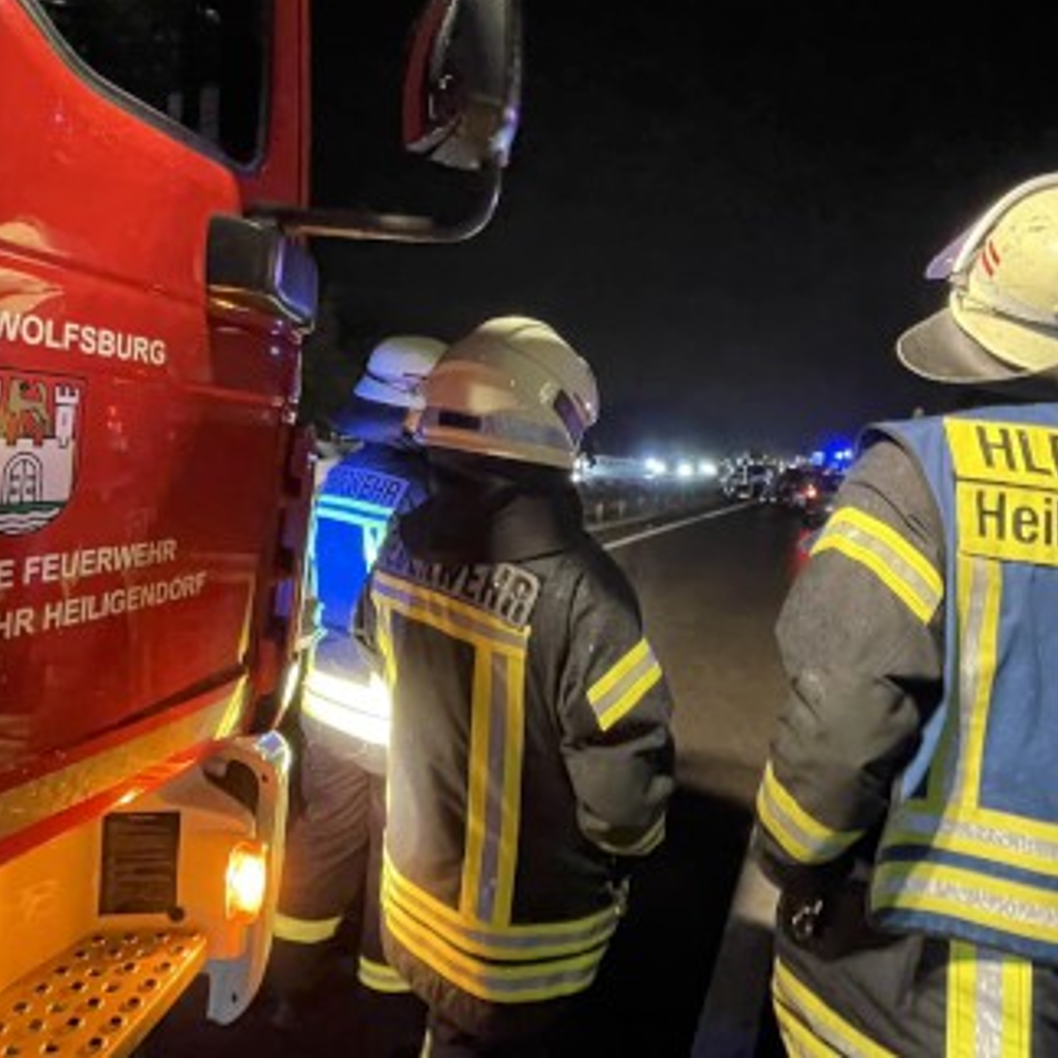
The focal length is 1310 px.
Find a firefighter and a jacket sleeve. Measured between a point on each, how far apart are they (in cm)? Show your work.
Firefighter: at (345, 689), depth ≈ 293.8 cm
Jacket sleeve: at (853, 666), depth ≈ 159.3 cm
Offset in the image plane ≈ 75.0 cm
Depth offset = 293.8 - 159.3 = 134.5 cm
Distance = √(offset in the image plane² + depth offset²) = √(75.0² + 134.5²) = 154.0 cm
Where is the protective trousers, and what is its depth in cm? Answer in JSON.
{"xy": [332, 866], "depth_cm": 302.6}
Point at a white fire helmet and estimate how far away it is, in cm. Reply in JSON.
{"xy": [1053, 293], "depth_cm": 171.1}
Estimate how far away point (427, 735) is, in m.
2.182
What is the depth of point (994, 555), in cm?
157.2
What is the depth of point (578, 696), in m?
1.996
